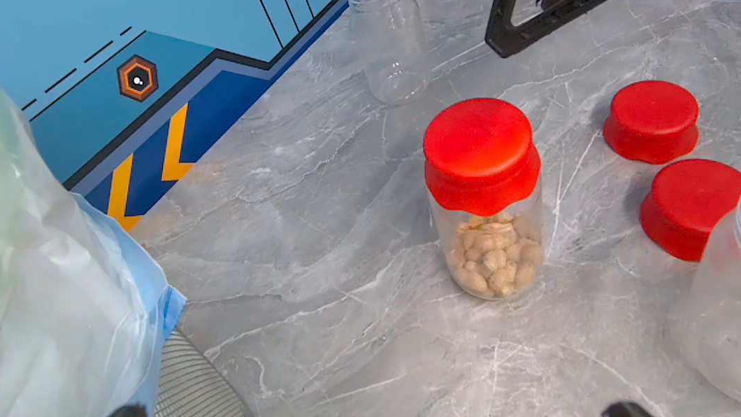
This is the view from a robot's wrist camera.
Q1. Verify: width of the red lid seen at x=481, y=168 > 100 millimeters? Answer yes or no.
A1. No

Q2. How far does the red lid seen at x=481, y=168 lie from the point of view of this shot, in mm?
A2. Its depth is about 264 millimeters.

